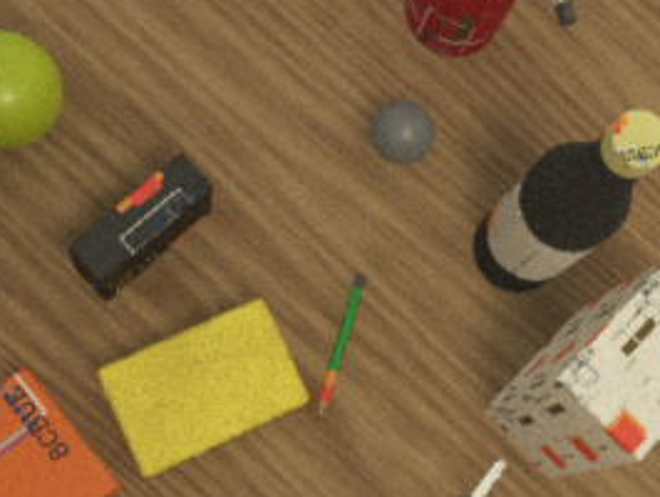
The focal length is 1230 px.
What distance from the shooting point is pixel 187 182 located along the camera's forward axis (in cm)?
73.9

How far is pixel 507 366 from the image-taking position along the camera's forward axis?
0.802m

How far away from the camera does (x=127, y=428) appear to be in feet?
2.415

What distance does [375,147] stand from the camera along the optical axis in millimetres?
804

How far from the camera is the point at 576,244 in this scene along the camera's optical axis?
2.249 ft

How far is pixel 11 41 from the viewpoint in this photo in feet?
2.463

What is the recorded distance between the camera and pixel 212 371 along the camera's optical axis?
2.461 ft

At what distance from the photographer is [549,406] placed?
0.681m

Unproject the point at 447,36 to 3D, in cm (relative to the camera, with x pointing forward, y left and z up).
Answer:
(81.3, -7.9, 14.0)

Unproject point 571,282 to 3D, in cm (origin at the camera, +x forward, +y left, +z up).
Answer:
(82.1, -16.4, -2.3)

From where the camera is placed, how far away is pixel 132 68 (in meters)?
0.819
